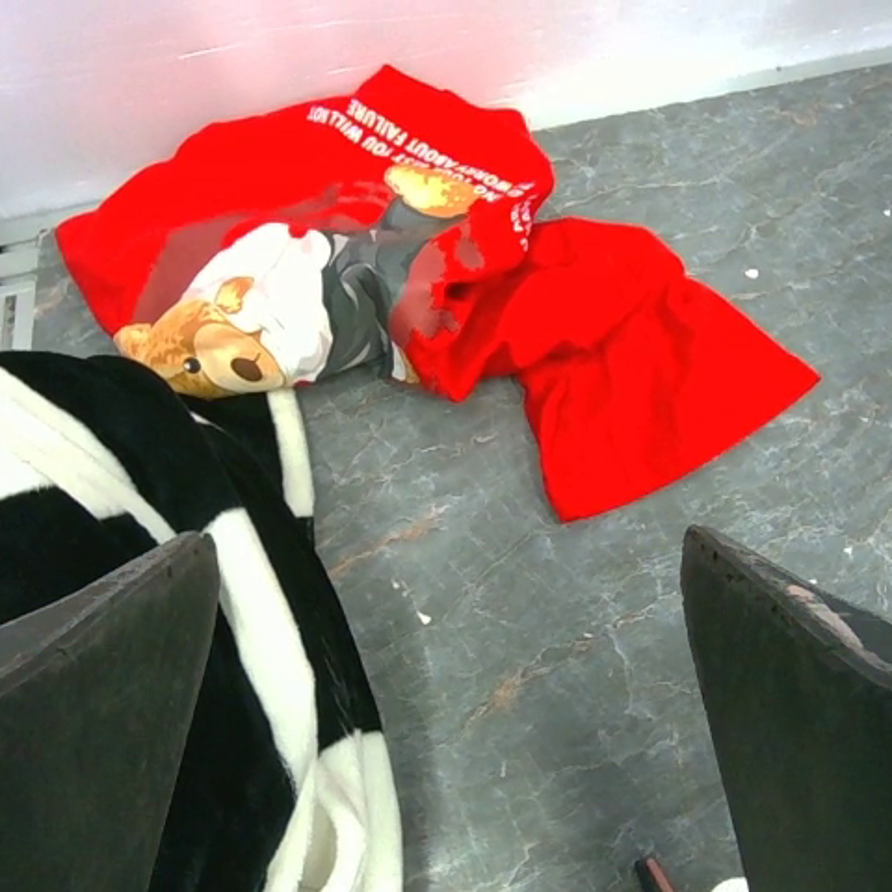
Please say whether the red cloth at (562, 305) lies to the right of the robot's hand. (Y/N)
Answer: Y
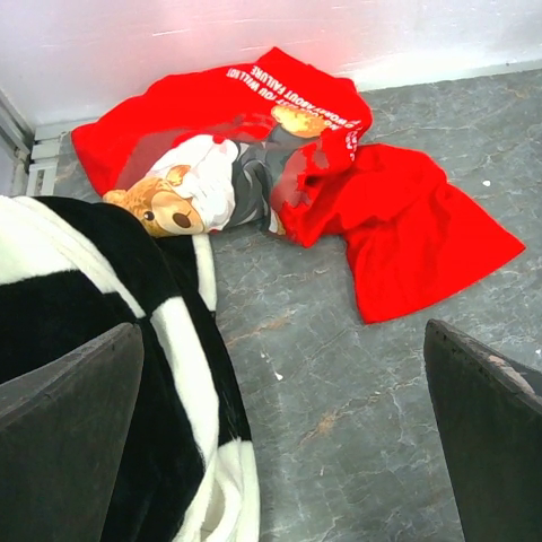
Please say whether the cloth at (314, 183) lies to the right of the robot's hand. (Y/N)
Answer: Y
